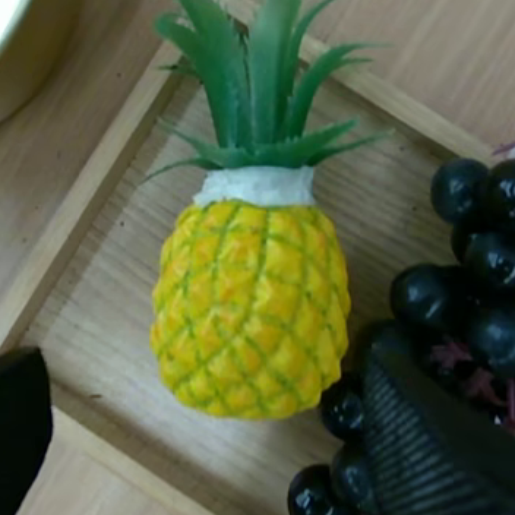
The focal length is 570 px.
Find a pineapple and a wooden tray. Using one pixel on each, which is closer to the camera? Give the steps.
Pineapple: pixel (252, 302), depth ≈ 14.7 cm
Wooden tray: pixel (76, 302), depth ≈ 20.8 cm
Depths: 14.7 < 20.8
Answer: pineapple
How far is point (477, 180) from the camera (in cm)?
16.7
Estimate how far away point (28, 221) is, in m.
0.218
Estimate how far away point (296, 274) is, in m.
0.150
